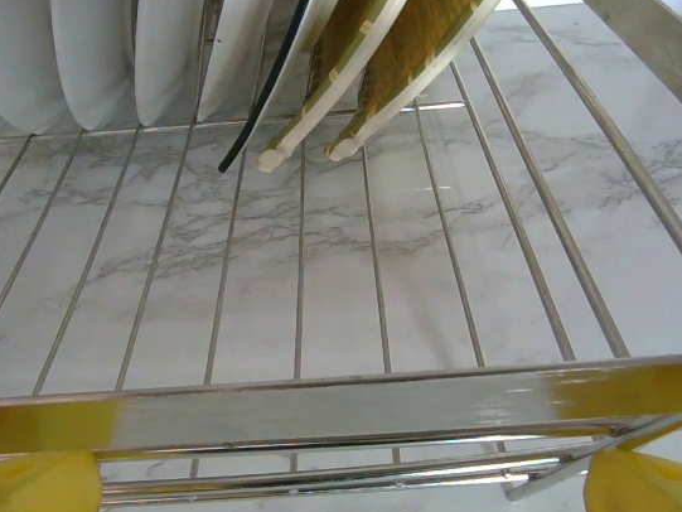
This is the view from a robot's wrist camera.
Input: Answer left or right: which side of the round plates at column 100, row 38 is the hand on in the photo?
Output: right
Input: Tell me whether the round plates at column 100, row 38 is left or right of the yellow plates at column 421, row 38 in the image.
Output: left
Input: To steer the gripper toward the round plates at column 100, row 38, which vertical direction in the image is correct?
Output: up
